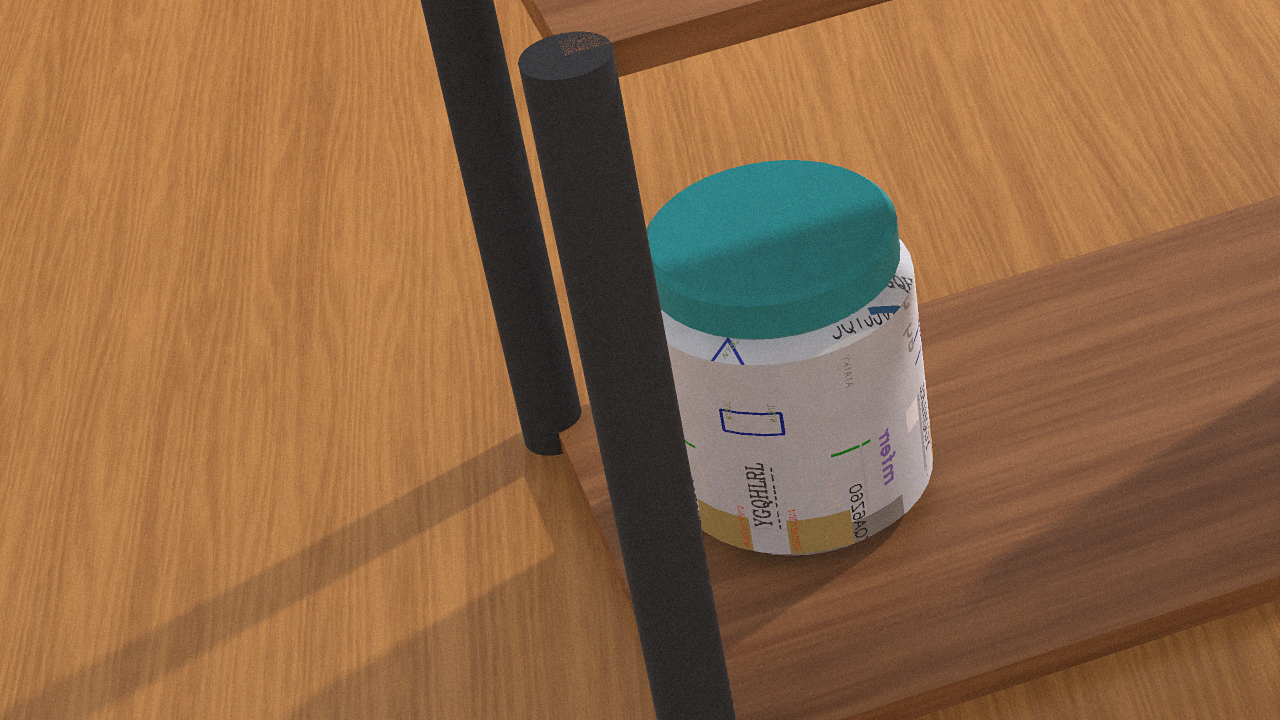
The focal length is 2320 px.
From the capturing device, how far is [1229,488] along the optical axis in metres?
0.692

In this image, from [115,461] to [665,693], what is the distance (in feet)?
0.914

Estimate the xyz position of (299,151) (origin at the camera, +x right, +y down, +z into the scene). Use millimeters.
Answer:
(-141, -86, 960)

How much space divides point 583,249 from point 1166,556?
0.779ft

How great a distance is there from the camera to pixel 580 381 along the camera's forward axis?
0.801m

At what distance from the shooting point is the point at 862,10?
983 millimetres

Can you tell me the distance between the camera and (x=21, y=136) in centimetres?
100.9

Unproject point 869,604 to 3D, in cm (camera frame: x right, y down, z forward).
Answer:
(6.7, 7.1, 67.6)

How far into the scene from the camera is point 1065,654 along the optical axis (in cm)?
65.2

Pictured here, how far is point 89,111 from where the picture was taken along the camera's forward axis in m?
1.018

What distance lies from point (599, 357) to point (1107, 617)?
19.6 centimetres

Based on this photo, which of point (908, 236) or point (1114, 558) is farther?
point (908, 236)

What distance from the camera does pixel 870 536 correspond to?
0.700m

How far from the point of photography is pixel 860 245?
653 mm

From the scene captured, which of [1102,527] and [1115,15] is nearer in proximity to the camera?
[1102,527]

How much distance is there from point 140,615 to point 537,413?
0.467ft

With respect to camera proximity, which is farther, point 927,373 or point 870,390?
point 927,373
